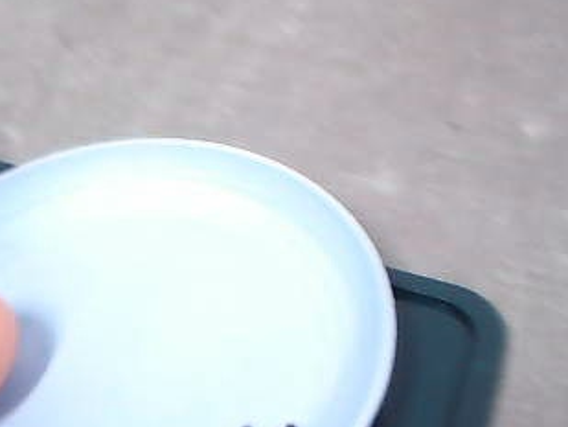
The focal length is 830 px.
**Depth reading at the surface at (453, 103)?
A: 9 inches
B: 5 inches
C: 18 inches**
C

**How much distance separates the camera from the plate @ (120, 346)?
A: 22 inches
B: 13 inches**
B

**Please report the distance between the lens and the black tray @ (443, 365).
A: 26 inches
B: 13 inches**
B

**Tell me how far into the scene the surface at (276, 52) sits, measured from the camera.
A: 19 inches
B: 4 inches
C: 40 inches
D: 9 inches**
A

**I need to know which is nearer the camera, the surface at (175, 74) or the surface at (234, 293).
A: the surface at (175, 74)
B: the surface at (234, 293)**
B

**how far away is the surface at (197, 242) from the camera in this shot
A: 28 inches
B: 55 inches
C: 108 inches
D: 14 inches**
D

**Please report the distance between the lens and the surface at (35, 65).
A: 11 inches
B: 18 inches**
B

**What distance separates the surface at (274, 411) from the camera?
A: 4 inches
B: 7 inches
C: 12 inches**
C

